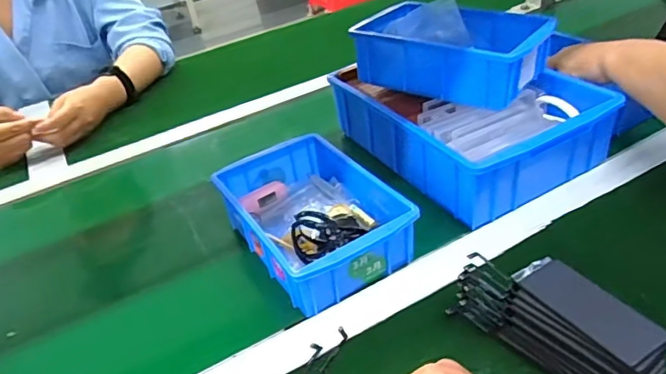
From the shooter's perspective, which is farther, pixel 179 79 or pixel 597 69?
pixel 179 79

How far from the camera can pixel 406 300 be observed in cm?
43.9

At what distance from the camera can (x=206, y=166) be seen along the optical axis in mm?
776

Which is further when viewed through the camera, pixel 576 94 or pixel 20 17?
pixel 20 17

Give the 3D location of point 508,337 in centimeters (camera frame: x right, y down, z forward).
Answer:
(13.7, 11.7, 41.7)

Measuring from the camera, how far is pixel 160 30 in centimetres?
100.8

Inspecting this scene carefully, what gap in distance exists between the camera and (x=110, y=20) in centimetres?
100.8

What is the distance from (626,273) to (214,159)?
1.783 feet

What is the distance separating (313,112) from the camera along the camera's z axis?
0.787 m

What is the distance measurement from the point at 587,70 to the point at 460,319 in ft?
1.248

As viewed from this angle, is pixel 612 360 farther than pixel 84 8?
No

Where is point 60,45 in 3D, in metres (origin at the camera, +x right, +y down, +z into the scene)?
(-0.508, -0.264, 0.998)

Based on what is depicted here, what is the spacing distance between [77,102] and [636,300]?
2.476 feet

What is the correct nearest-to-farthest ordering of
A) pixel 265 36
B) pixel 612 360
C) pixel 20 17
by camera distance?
1. pixel 612 360
2. pixel 20 17
3. pixel 265 36

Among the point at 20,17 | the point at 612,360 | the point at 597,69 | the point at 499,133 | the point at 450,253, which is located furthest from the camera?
the point at 20,17

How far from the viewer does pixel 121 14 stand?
1013 mm

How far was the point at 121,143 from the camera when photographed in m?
0.794

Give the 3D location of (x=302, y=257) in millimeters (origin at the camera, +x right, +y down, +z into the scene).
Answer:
(-29, 68, 515)

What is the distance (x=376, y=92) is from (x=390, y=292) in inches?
10.92

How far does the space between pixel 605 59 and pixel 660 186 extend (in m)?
0.160

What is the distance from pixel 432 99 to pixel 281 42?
21.61 inches

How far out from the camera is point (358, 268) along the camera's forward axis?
1.567ft

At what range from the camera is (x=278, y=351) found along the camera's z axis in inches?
17.75
